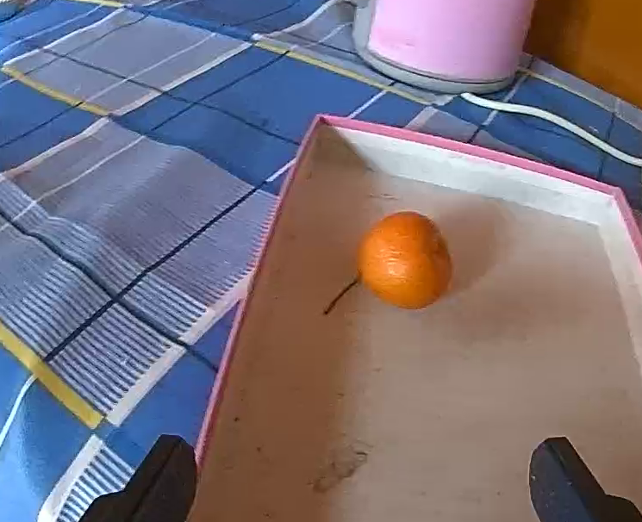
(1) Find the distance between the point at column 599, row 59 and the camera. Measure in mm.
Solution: 478 mm, roughly.
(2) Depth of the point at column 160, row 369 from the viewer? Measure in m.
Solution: The camera is 0.198 m from the point at column 160, row 369.
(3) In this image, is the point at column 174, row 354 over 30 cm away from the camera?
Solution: no
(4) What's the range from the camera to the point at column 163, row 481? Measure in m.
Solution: 0.093 m from the camera.
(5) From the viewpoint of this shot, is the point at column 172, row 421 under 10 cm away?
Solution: no
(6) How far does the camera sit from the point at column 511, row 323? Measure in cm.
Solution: 23.3 cm from the camera.
